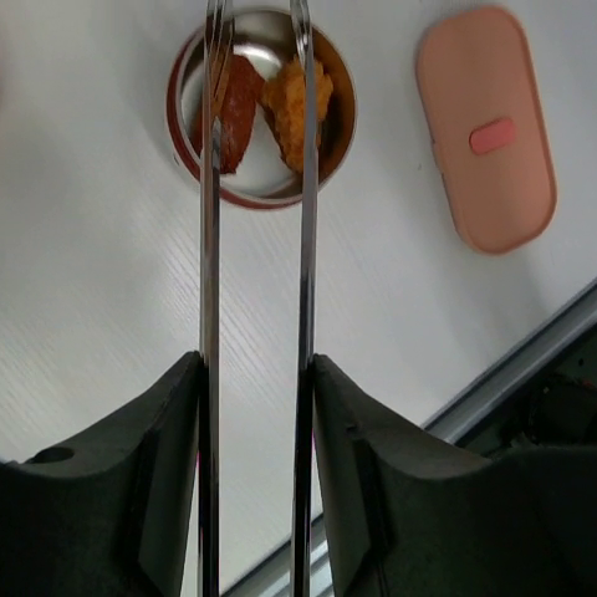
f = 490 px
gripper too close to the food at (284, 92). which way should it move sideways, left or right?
left

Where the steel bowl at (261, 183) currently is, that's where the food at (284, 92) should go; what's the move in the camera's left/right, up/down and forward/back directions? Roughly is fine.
1 centimetre to the left, 5 centimetres down, 4 centimetres forward

